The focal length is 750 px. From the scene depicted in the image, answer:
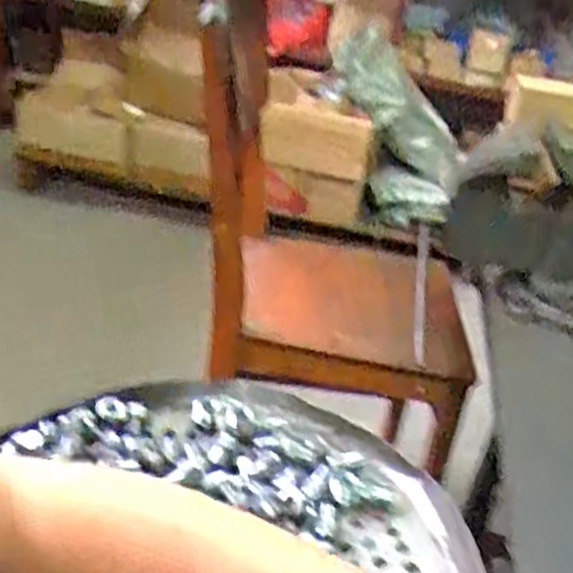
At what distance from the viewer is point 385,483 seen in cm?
61.1

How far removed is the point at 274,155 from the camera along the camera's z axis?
2.363 m

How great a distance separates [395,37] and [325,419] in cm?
213.3

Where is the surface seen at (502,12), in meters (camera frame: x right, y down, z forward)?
(0.777, -0.983, 2.718)

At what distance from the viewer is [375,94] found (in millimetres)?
2245

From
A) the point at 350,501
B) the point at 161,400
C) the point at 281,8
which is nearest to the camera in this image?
the point at 350,501

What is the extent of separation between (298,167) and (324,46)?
54.2 cm

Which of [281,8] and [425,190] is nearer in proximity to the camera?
[281,8]

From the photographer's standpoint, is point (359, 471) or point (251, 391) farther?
point (251, 391)

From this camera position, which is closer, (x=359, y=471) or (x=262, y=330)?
(x=359, y=471)

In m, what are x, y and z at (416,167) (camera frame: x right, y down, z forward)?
(0.426, -0.386, 2.458)

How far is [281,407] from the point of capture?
0.686m

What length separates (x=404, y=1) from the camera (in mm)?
2494

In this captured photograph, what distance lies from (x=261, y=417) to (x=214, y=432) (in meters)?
0.044

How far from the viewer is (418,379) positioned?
3.449 ft

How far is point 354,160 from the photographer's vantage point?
7.757 feet

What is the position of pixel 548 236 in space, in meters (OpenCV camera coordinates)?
(0.320, -0.061, 0.917)

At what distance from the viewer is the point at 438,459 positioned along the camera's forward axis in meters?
1.110

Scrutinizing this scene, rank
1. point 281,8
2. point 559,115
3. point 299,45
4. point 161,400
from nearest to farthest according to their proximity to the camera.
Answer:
point 161,400 → point 559,115 → point 281,8 → point 299,45

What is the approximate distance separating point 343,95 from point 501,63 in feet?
2.281

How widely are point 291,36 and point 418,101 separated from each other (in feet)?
1.611

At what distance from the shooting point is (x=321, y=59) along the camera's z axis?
260.6 cm

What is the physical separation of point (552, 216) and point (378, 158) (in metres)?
1.496
